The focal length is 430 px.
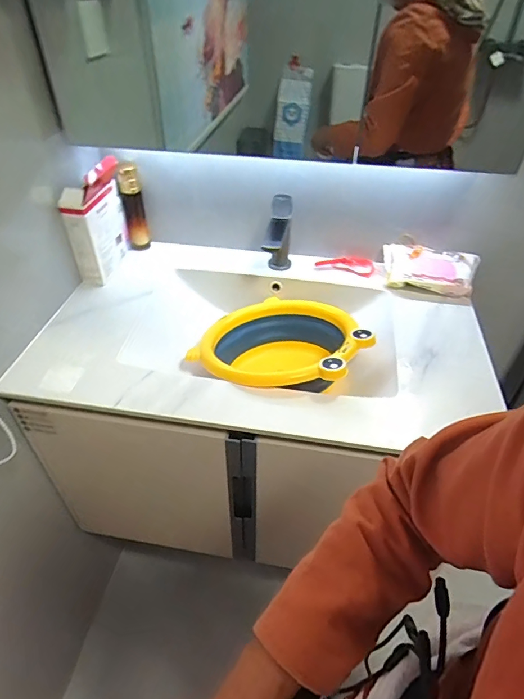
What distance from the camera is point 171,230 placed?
40.11 inches

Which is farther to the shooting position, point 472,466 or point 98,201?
point 98,201

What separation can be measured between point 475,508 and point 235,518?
65.8cm

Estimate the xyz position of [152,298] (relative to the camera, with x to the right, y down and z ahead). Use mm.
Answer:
(-237, -109, 921)

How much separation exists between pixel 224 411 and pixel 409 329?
1.246 feet

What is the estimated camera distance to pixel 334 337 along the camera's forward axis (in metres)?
0.866

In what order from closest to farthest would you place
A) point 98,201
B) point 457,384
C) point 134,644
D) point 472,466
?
point 472,466
point 457,384
point 98,201
point 134,644

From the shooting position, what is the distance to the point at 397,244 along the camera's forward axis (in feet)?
3.095

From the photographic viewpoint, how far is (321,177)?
78.3 centimetres

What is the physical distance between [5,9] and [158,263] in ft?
1.630

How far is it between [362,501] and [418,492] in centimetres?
5.6

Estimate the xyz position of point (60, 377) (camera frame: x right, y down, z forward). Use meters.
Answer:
(-0.344, 0.048, 0.729)

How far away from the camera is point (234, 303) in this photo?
100.6cm

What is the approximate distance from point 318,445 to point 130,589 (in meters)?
0.908

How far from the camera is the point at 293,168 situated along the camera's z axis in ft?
2.493

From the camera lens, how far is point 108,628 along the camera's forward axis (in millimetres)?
1162

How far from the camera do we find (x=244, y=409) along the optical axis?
2.178 feet

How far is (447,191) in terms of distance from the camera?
0.760 metres

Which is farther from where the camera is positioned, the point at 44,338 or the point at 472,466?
the point at 44,338

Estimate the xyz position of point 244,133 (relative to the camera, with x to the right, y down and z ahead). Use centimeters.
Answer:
(-9.9, -120.7, 239.2)

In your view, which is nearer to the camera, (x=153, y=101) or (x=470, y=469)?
(x=470, y=469)

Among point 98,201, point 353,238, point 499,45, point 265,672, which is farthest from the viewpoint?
point 499,45

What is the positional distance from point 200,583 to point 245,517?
541mm
